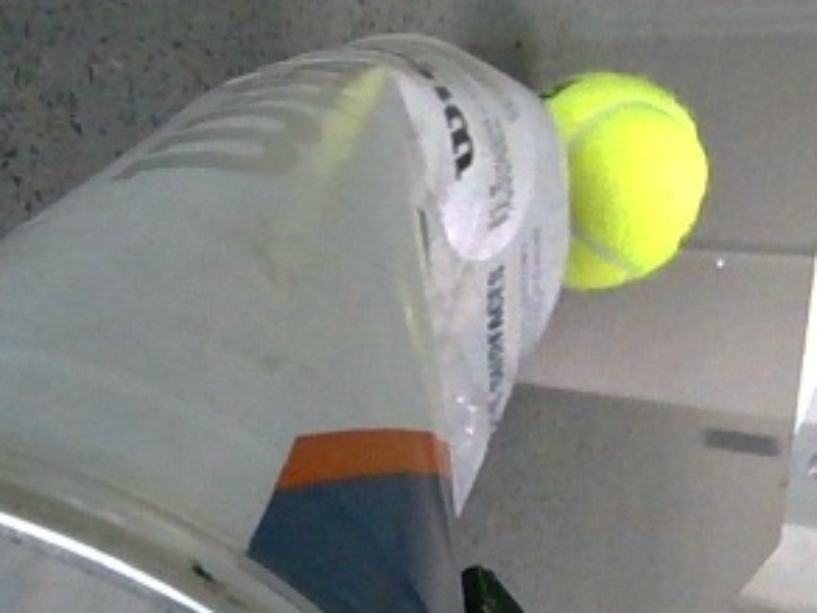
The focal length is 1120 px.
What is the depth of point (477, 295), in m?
0.178
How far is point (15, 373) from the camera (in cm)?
7.7
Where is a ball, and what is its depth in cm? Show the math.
Location: (636, 158)
Opposite edges: (621, 75), (643, 276)
Span in the image = √((643 − 621)² + (276 − 75)²) = 202 px
True span ≈ 6.1 cm
Depth = focal length × true span / span in the image = 1120 × 6.1 / 202 = 33.8 cm
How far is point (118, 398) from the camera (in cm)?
7.7
